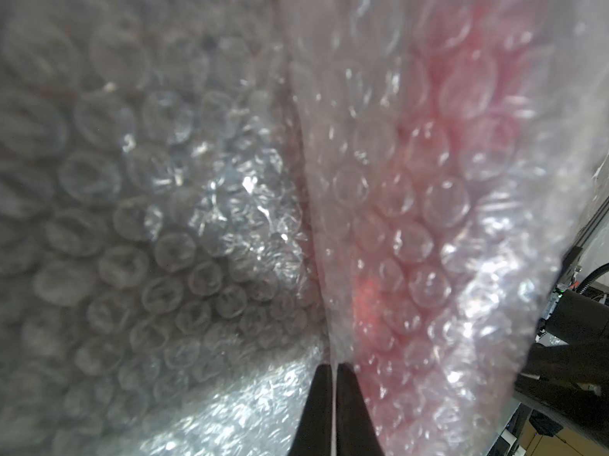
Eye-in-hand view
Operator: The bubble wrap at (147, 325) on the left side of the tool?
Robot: yes
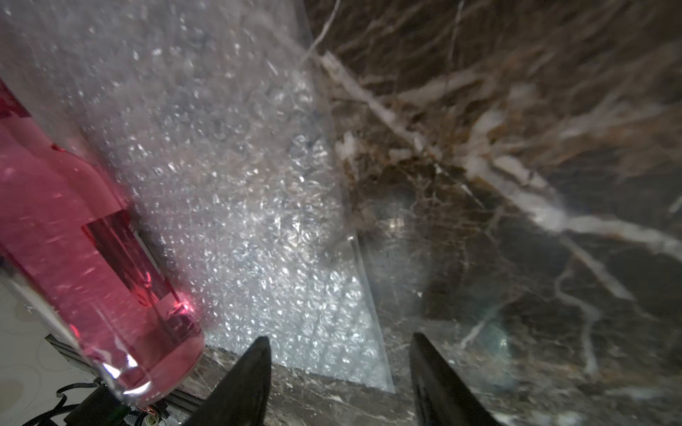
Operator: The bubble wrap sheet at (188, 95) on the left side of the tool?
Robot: yes
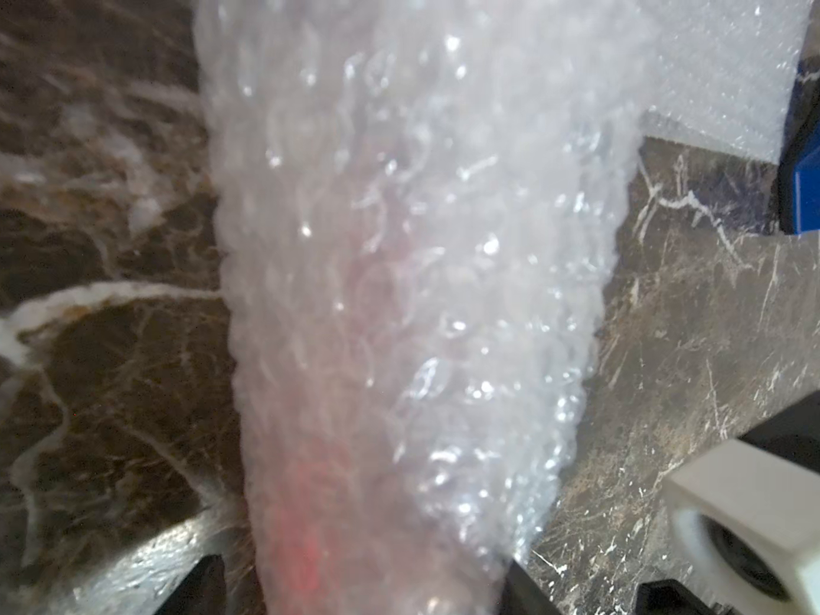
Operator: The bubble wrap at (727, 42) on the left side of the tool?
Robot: no
